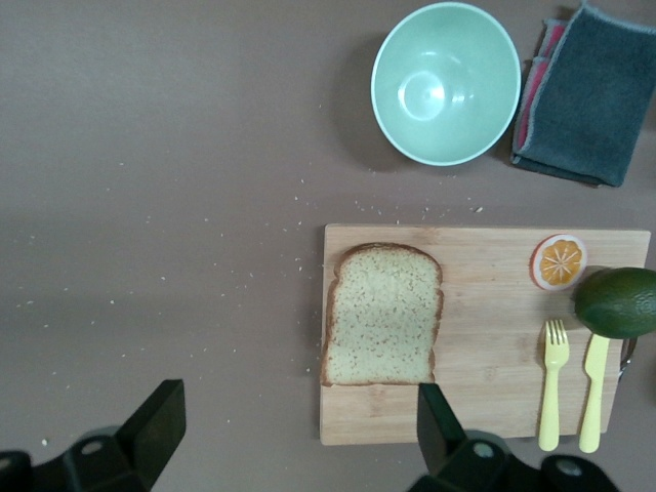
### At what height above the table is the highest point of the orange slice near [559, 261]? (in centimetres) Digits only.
1.8

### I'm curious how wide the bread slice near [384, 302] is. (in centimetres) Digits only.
10.9

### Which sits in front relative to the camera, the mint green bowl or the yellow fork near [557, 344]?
mint green bowl

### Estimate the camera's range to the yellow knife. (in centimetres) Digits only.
41.9

